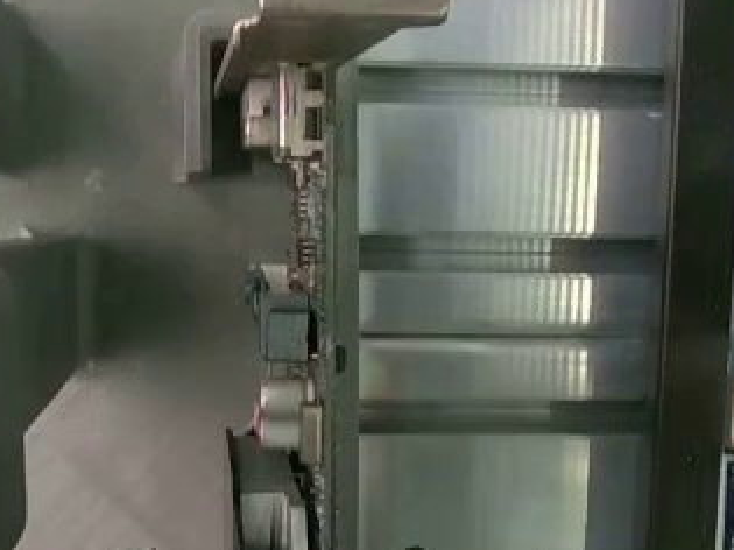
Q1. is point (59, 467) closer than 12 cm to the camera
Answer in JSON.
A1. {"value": false}

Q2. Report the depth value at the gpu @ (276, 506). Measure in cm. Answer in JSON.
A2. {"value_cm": 14.1}

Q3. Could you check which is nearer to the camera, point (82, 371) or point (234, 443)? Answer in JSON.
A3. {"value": "point (234, 443)"}

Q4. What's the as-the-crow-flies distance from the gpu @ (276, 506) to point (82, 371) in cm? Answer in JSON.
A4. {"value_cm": 8.4}

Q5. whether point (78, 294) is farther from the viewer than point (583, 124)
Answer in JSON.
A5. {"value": false}

